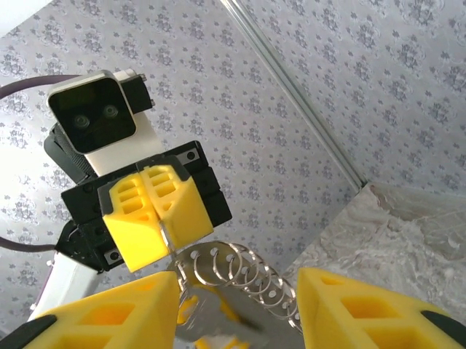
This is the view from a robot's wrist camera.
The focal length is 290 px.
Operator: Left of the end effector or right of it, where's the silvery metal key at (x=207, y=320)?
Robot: For the silvery metal key at (x=207, y=320), it's left.
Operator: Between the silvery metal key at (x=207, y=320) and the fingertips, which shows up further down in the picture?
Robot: In the picture, the silvery metal key at (x=207, y=320) appears further down.
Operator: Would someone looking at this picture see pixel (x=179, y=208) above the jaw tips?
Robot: Yes.
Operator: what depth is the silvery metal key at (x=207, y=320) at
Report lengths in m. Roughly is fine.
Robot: It's 0.13 meters away.
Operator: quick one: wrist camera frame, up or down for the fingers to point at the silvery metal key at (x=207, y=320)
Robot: Needs to go down.
